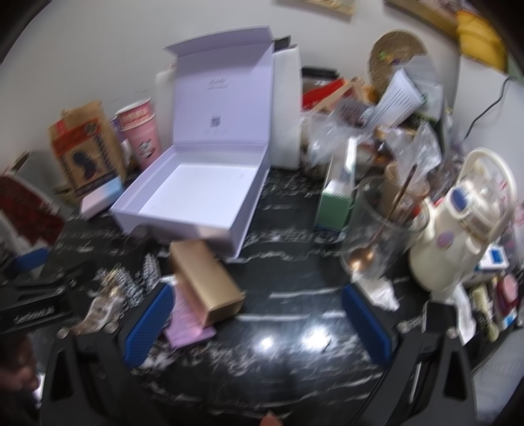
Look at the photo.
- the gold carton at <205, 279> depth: 20.1 centimeters
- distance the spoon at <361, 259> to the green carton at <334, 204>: 8.1 centimeters
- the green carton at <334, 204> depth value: 24.9 centimeters
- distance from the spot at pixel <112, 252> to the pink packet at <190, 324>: 21.4 centimeters
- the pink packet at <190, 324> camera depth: 18.8 centimeters
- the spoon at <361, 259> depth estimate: 20.9 centimeters
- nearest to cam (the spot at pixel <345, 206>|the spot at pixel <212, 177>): the spot at pixel <345, 206>
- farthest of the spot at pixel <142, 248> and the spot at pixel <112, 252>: the spot at pixel <112, 252>
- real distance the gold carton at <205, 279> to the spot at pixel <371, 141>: 36.5 centimeters
